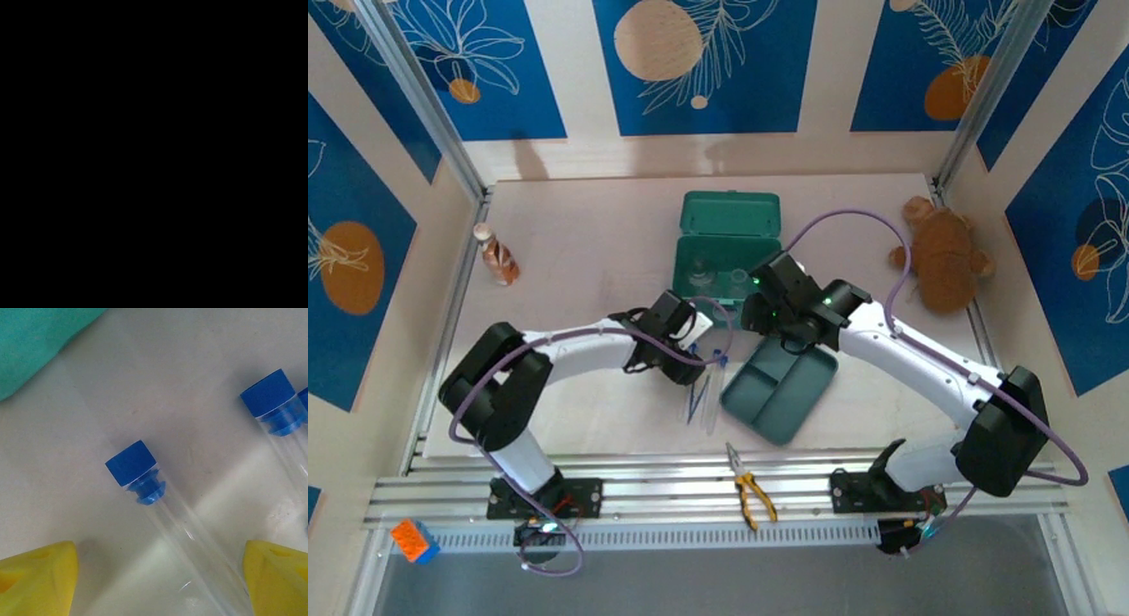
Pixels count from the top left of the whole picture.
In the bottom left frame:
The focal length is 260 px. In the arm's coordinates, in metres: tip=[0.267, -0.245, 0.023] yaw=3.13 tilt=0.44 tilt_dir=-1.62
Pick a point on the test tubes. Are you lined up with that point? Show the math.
Test tubes: at (182, 527)
Spot straight below the gripper: (160, 549)
Error right in the image: about 0.009 m
Error up in the image: about 0.008 m
Image right, in the arm's axes = (cos(yaw), sin(yaw)) = (cos(3.13), sin(3.13)) = (-1.000, 0.012)
Image up, in the arm's axes = (-sin(yaw), cos(yaw)) = (-0.012, -1.000)
Move = error right * image right + error up * image up = 0.009 * (-1.000, 0.012) + 0.008 * (-0.012, -1.000) = (-0.009, -0.008) m
Goal = tip + move = (0.267, -0.245) + (-0.009, -0.008) = (0.258, -0.253) m
Distance to move = sqrt((-0.009)^2 + (-0.008)^2) = 0.012 m
Lined up (within 0.02 m)? 0.012 < 0.02, so yes
